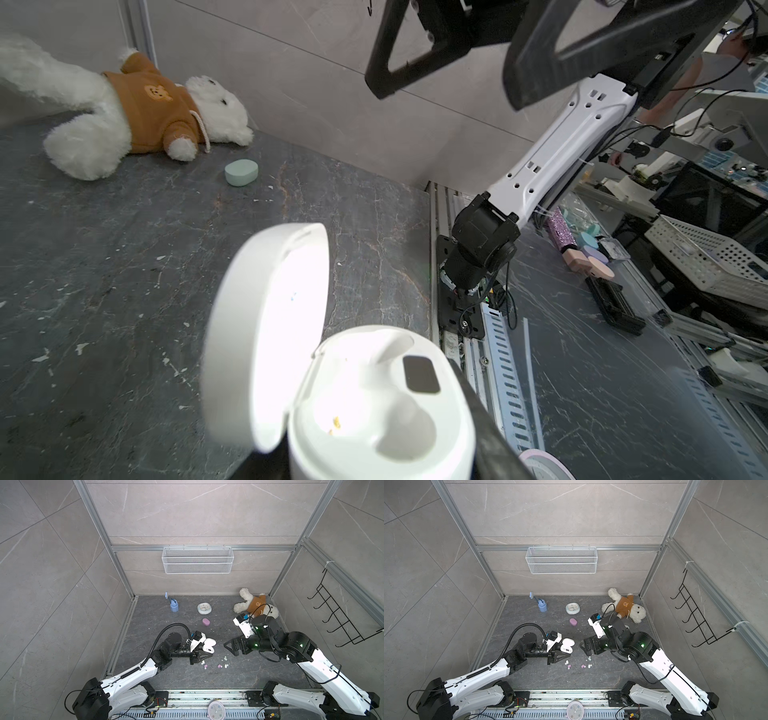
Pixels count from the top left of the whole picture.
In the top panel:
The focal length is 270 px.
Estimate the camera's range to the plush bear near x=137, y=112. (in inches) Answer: about 16.6 in
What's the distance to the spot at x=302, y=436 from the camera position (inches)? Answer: about 2.2 in
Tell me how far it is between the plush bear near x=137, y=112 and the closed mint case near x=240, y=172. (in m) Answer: about 0.166 m
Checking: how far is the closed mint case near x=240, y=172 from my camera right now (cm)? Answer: about 47.2 cm
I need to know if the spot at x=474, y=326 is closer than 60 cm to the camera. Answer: yes
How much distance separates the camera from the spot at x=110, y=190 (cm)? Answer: about 39.0 cm
